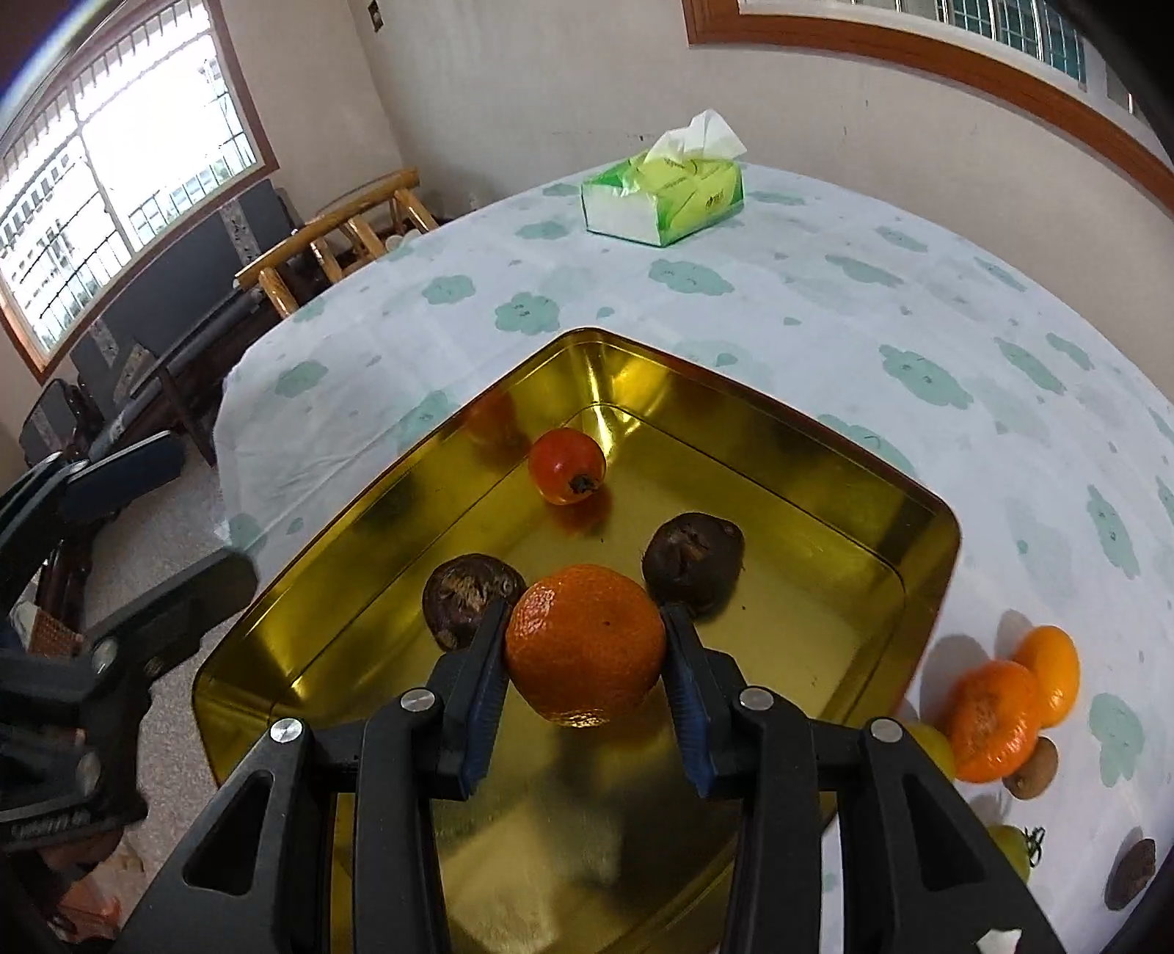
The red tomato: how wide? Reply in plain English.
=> About 30 mm across.
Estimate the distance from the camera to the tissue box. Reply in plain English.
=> Somewhere near 297 mm.
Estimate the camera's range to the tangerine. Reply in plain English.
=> Roughly 93 mm.
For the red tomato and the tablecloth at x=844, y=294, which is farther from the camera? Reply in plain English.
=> The tablecloth is the more distant one.
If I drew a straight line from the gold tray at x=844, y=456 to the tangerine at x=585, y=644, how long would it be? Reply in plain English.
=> My estimate is 106 mm.
